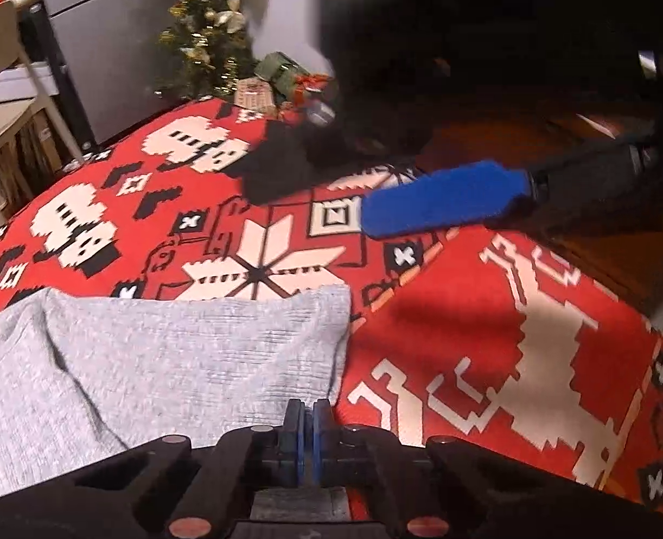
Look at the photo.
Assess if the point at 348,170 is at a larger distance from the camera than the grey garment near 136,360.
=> no
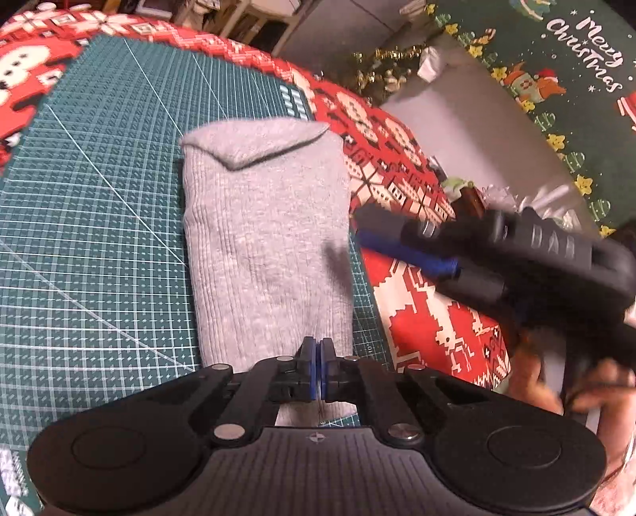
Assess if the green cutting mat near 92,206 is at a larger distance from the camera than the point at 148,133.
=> no
